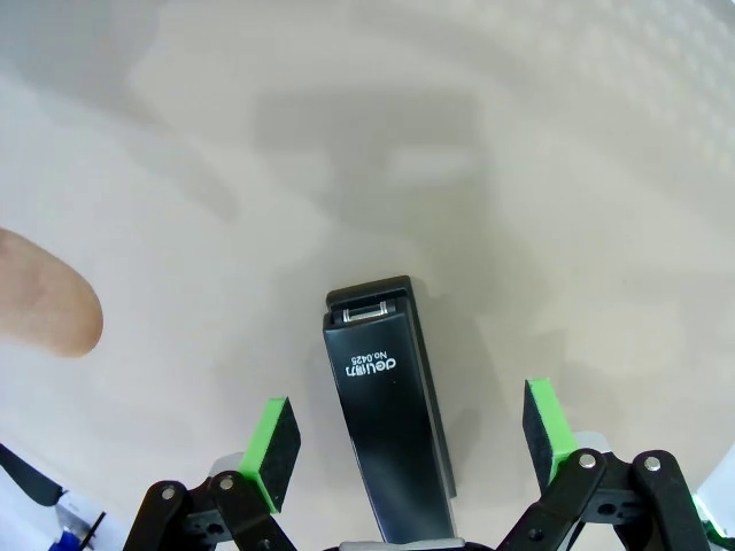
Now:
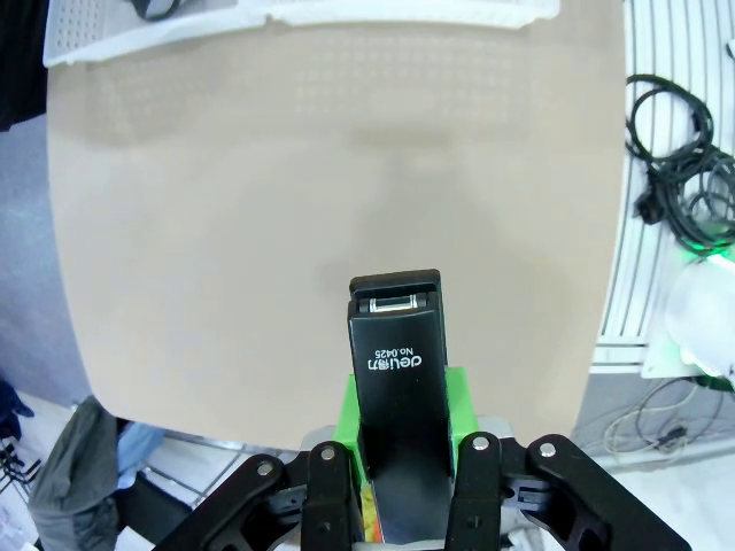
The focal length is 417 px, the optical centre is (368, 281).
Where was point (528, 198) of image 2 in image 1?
[724, 324]
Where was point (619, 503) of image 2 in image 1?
on the gripper
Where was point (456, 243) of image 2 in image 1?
[609, 365]
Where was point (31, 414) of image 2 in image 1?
out of view
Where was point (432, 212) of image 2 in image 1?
[603, 301]
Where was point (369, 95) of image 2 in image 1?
[588, 27]
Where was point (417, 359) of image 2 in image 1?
moved
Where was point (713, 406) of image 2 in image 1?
hidden
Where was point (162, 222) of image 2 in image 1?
[52, 125]
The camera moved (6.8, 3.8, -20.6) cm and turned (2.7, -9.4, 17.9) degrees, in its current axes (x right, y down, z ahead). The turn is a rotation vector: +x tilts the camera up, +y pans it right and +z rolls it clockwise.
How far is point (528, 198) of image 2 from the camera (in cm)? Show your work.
Match in image 1: (724, 324)
Lens distortion: too large to triangulate
Depth ≈ 33.0 cm
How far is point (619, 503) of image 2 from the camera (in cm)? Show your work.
Match in image 1: it moves with the camera, so can't triangulate
Depth ≈ 7.0 cm
